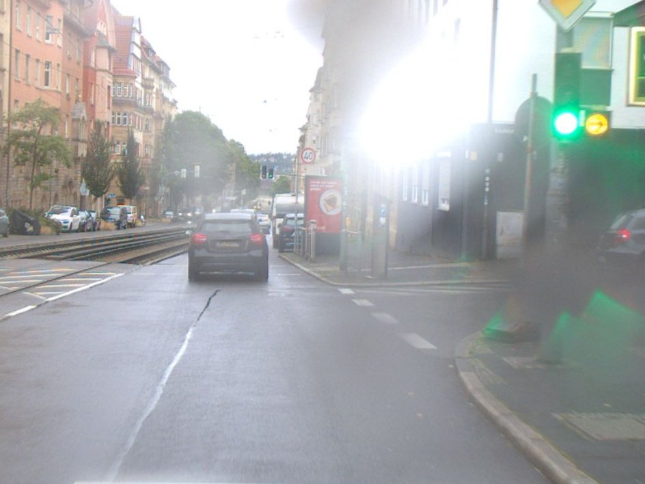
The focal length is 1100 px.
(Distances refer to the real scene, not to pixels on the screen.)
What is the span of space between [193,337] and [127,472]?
22.6 ft

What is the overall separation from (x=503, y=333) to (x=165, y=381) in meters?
4.57

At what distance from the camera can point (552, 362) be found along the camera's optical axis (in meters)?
11.2

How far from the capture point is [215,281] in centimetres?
2296

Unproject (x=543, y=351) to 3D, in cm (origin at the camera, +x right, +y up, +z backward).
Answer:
(235, -110, -1180)

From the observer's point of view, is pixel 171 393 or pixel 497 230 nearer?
pixel 171 393

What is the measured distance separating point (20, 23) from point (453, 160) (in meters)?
53.6

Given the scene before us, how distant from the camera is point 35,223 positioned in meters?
62.8

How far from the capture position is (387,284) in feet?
72.0

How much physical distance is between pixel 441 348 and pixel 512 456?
5402 millimetres

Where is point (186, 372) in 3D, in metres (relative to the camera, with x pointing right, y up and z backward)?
(-1.31, -1.21, -10.68)

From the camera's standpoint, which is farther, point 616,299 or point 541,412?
point 616,299

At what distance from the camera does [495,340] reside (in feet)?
41.9

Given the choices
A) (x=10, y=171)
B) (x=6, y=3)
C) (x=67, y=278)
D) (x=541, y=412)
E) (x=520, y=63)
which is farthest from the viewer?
(x=10, y=171)

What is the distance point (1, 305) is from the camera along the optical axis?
1668 cm

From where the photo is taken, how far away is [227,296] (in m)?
19.4

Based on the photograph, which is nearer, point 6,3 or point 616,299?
point 616,299

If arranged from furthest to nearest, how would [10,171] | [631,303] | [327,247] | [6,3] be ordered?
[10,171] > [6,3] > [327,247] > [631,303]

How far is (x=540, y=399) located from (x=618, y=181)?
1890 cm

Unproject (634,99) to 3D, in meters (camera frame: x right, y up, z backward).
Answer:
(3.24, 1.41, -11.53)

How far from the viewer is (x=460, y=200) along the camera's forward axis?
28168 millimetres

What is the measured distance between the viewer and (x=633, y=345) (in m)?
12.5

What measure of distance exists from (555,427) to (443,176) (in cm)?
2417
